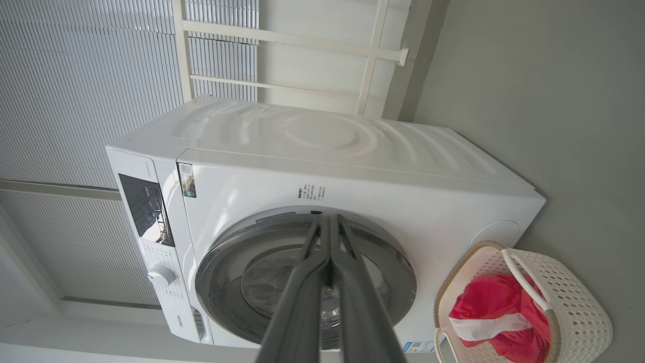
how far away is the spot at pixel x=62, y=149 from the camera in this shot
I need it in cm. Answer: 149.6 centimetres, roughly.
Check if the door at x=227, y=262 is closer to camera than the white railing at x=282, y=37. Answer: Yes.
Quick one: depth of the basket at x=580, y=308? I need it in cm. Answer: Estimated at 35.6 centimetres.
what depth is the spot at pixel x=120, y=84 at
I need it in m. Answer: I'd say 1.373 metres.
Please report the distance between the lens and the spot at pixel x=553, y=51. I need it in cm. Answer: Maybe 50.5 centimetres.
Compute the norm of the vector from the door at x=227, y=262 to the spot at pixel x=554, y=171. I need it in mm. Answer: Close to 678 millimetres.
